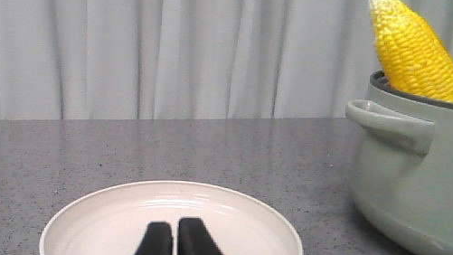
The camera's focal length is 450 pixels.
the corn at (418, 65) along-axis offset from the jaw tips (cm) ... 25.3
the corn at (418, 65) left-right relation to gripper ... right
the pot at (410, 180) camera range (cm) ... 34.3
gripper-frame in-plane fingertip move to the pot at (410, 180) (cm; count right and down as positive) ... 18.4, 8.5
